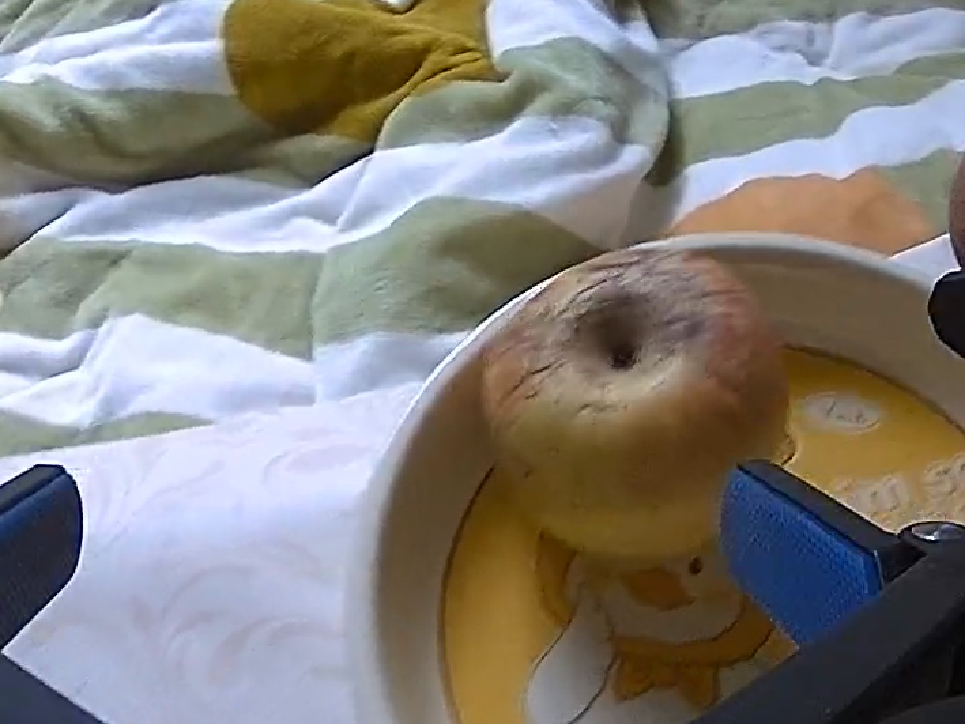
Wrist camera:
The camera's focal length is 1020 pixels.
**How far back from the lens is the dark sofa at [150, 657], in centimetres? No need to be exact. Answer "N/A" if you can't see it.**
N/A

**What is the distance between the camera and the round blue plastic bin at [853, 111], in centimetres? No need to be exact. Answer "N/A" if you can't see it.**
N/A

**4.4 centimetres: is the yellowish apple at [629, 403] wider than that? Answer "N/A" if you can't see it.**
yes

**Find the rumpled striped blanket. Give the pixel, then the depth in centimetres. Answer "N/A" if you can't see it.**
[129, 56], 62 centimetres

